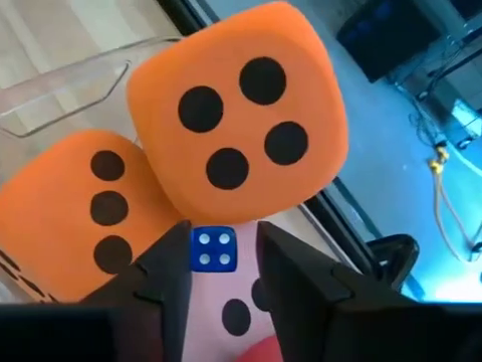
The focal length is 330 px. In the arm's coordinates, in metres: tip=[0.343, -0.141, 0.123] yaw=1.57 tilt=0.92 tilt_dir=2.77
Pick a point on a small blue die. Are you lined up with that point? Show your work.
Small blue die: pixel (213, 249)
Where the gripper would land if it went straight down: (228, 234)
Gap right in the image ≈ -0.007 m
Gap up in the image ≈ -0.007 m
Image right, in the arm's axes = (cos(yaw), sin(yaw)) = (cos(1.57), sin(1.57)) = (0.001, 1.000)
Image up, in the arm's axes = (-sin(yaw), cos(yaw)) = (-1.000, 0.001)
Move = gap right × image right + gap up × image up = -0.007 × (0.001, 1.000) + (-0.007) × (-1.000, 0.001) = (0.007, -0.007) m
Goal = tip + move = (0.343, -0.141) + (0.007, -0.007) = (0.350, -0.148) m
Length of the move = √(0.007² + (-0.007)²) = 0.010 m
Lined up (within 0.02 m)? 0.010 < 0.02, so yes
